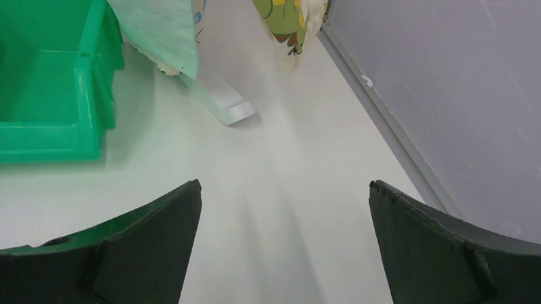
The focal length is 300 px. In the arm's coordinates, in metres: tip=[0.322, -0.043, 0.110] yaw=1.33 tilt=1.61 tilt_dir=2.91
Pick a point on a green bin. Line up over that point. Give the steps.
Green bin: pixel (60, 38)
Spot straight below the gripper: (258, 261)
Gap right in the image ≈ -0.229 m
Gap up in the image ≈ 0.207 m
Image right, in the arm's axes = (cos(yaw), sin(yaw)) = (cos(1.33), sin(1.33)) = (0.238, 0.971)
Image up, in the arm's axes = (-sin(yaw), cos(yaw)) = (-0.971, 0.238)
Move = gap right × image right + gap up × image up = -0.229 × (0.238, 0.971) + 0.207 × (-0.971, 0.238) = (-0.255, -0.173) m
New position = tip + move = (0.322, -0.043) + (-0.255, -0.173) = (0.067, -0.216) m
Distance to move = √((-0.255)² + (-0.173)²) = 0.308 m
Lined up to begin with (within 0.02 m)? 0.308 ≥ 0.02, so no
